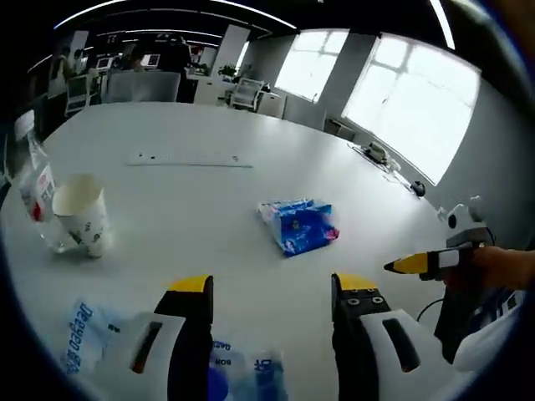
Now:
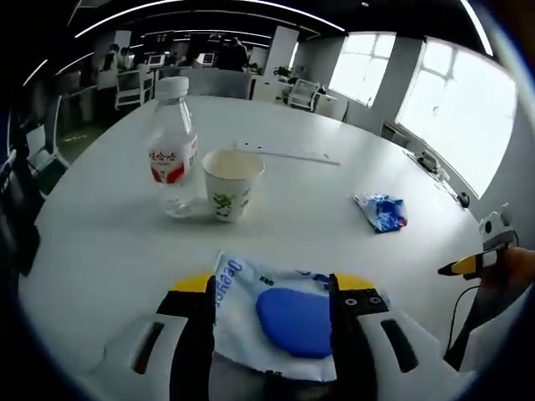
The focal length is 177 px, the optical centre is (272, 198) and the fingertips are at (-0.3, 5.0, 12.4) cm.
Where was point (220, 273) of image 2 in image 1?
[74, 317]
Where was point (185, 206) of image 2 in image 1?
[59, 241]
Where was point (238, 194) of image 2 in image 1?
[81, 229]
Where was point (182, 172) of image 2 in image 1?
[39, 210]
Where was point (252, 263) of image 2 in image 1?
[103, 308]
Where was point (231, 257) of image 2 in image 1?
[83, 301]
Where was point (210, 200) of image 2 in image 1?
[71, 234]
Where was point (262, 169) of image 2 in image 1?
[98, 198]
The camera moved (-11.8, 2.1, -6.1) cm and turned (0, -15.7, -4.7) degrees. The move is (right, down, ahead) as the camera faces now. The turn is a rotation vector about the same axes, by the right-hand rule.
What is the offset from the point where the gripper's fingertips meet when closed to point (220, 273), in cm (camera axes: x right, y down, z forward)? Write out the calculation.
In image 1: (74, 317)
Lens distortion: too large to triangulate
Depth: about 15.3 cm
Right of the camera: about -5.0 cm
Down from the camera: about 7.2 cm
From the fingertips = (right, down, depth) - fingertips = (-5.0, 7.2, 15.3) - (-0.3, 5.0, 12.4) = (-4.7, 2.2, 2.9) cm
If I closed now, would that point be between the fingertips? no
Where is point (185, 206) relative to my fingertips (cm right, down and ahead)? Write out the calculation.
In image 1: (59, 241)
Lens distortion: too large to triangulate
Depth: about 21.3 cm
Right of the camera: about -11.5 cm
Down from the camera: about 1.1 cm
From the fingertips = (right, down, depth) - fingertips = (-11.5, 1.1, 21.3) - (-0.3, 5.0, 12.4) = (-11.2, -3.9, 8.9) cm
If I closed now, would that point be between the fingertips? no
